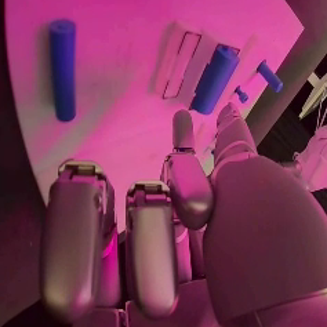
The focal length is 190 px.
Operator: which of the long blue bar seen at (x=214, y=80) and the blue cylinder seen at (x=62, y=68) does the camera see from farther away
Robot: the long blue bar
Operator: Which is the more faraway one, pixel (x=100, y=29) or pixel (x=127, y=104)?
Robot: pixel (x=127, y=104)
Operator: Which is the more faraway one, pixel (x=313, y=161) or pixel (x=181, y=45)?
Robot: pixel (x=313, y=161)
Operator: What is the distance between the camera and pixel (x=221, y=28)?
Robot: 6.2 inches
